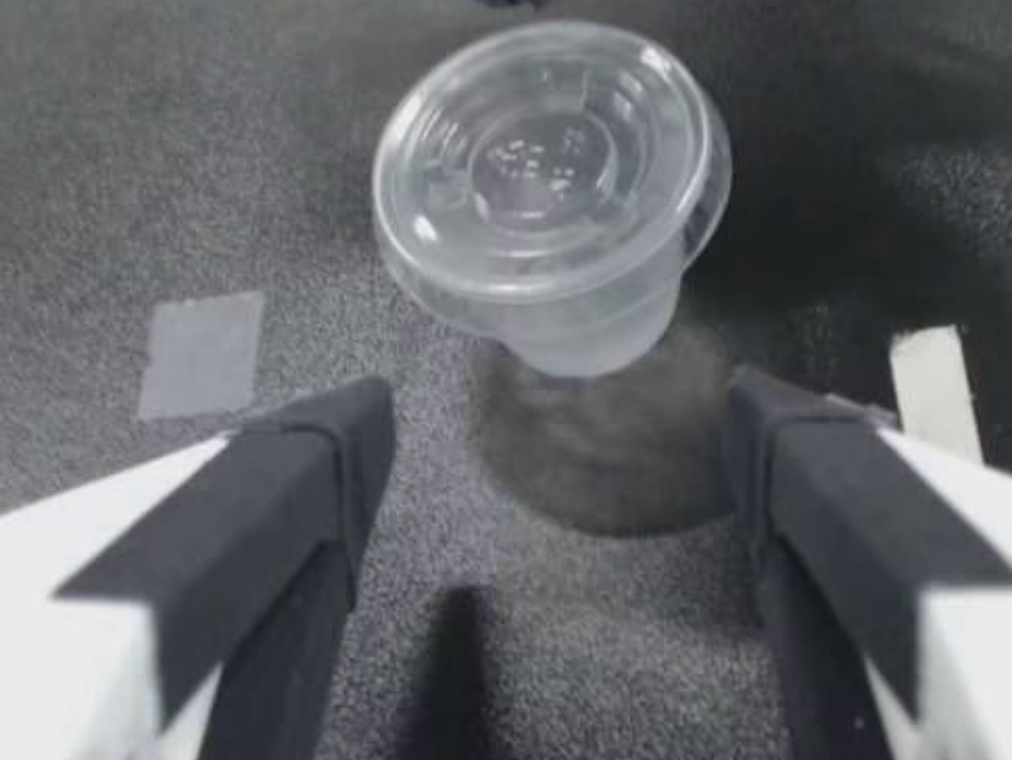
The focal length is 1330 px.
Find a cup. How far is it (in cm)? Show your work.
Location: (547, 182)
Opposite edges: (473, 333), (624, 31)
Apparent size = √((624 − 473)² + (333 − 31)²) = 338 px
Real size ≈ 4.2 cm
Depth = focal length × real size ÷ apparent size = 1330 × 4.2 ÷ 338 = 16.5 cm
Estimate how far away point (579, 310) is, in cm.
15.6
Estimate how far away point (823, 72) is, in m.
0.207
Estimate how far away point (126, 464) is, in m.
0.200
